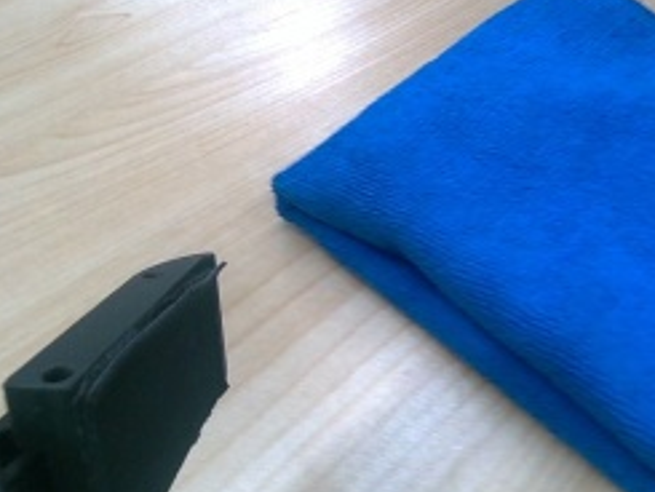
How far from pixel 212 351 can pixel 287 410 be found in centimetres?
6.5

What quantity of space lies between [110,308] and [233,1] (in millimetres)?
217

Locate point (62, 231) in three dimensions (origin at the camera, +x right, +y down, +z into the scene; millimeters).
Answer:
(-82, -5, 195)

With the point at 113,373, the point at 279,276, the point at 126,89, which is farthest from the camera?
the point at 126,89

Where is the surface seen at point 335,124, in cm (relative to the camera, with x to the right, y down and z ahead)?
(0.4, -4.4, 21.1)

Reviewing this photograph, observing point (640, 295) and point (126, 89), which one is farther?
point (126, 89)

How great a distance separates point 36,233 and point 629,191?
0.593 ft

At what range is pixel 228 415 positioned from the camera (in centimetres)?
15.3

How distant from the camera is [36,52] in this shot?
253 mm

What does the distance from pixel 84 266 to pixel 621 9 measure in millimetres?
201

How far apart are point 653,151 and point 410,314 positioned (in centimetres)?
8.7

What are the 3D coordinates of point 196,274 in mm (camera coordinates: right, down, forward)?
(-19, 4, 91)

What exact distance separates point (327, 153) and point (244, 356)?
62 mm

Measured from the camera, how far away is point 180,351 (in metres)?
0.083

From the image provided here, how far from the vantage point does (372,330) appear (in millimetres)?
162

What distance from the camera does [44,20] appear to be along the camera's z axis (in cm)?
26.6

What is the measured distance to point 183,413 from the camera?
8.4 centimetres

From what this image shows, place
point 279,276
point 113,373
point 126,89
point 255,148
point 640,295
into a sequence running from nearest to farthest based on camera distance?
point 113,373 → point 640,295 → point 279,276 → point 255,148 → point 126,89

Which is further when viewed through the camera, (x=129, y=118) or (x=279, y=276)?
(x=129, y=118)

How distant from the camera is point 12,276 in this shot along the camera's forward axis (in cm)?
18.6

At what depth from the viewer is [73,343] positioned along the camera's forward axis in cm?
7.2

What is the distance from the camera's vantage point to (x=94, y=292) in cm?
18.0

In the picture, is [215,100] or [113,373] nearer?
[113,373]
